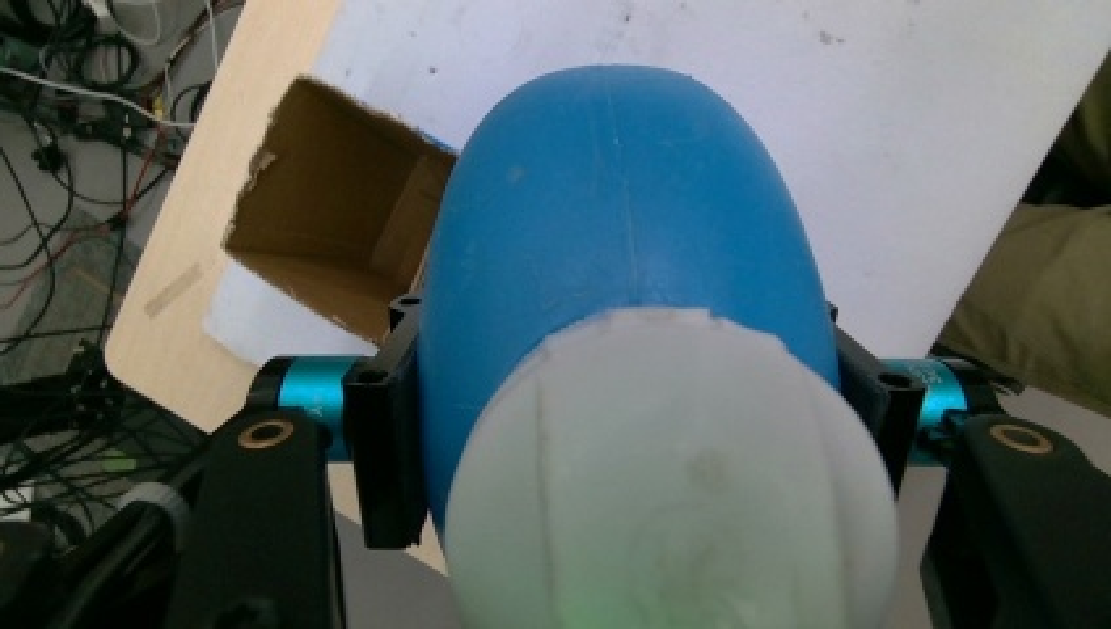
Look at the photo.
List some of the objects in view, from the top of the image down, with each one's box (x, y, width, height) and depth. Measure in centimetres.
- black cable: [73, 34, 68, 60], 120.5 cm
- cardboard box: [223, 79, 233, 264], 36.8 cm

